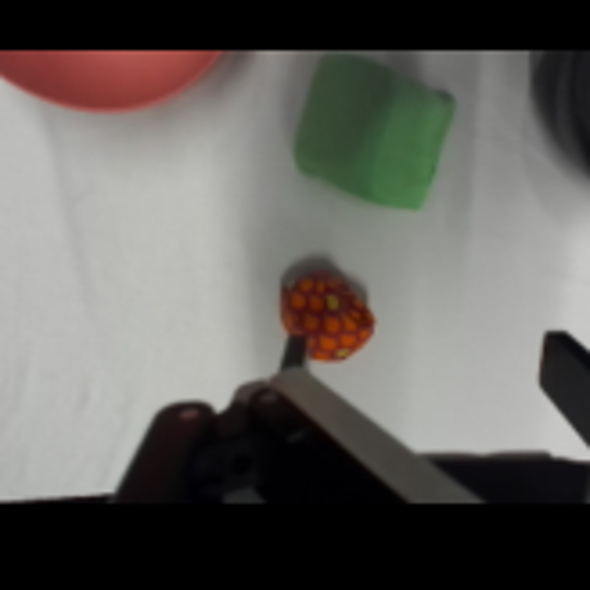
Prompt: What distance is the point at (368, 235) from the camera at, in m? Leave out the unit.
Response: 0.330

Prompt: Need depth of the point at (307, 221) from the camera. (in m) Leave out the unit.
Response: 0.328

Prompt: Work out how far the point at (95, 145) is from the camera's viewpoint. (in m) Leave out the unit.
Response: 0.317

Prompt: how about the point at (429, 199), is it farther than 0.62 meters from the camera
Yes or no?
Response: No

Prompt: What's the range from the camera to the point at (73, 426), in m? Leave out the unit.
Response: 0.402

